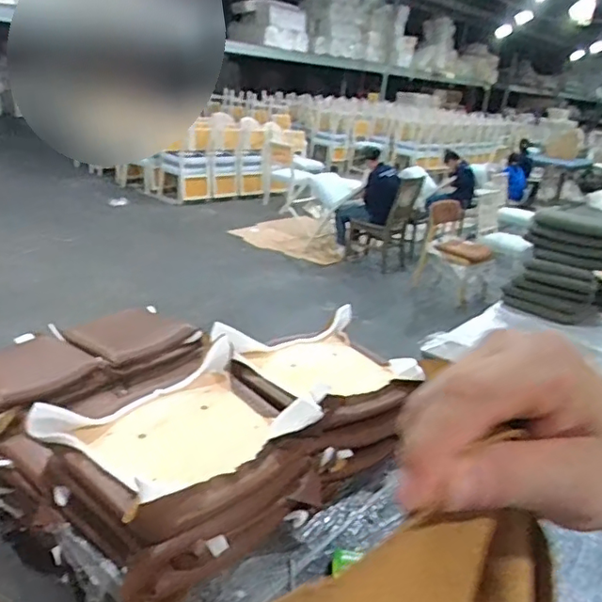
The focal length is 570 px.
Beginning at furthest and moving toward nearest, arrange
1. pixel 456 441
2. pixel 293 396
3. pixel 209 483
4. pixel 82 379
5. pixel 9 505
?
pixel 82 379 > pixel 9 505 > pixel 293 396 > pixel 209 483 > pixel 456 441

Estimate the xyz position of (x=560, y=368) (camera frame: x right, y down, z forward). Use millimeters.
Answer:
(102, 26, 223)

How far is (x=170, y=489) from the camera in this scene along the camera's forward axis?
1059 mm

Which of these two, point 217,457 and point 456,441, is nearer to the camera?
point 456,441

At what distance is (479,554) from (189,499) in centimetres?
95.5

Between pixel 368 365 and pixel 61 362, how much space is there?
149.5 cm

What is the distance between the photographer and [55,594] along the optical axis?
7.487 ft

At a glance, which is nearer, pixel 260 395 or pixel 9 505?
pixel 260 395

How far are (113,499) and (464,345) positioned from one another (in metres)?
1.949

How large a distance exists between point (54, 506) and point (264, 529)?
0.489 metres

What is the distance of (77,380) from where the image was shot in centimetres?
219.8

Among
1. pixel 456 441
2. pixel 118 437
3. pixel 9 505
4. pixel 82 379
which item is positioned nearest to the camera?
pixel 456 441

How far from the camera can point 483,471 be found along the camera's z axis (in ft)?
0.703

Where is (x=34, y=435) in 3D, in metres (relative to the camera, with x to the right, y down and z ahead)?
(-0.570, 0.286, 1.214)

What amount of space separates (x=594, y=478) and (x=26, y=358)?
263.4 centimetres

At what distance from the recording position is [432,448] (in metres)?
0.205

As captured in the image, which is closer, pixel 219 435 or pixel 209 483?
pixel 209 483

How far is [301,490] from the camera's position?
4.423ft

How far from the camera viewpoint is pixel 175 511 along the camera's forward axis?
106.4cm

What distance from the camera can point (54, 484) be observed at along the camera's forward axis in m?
1.284

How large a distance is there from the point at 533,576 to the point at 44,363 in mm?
2550

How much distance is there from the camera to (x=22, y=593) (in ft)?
7.547

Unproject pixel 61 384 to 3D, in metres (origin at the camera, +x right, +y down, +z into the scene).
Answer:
(-0.903, 0.314, 2.145)
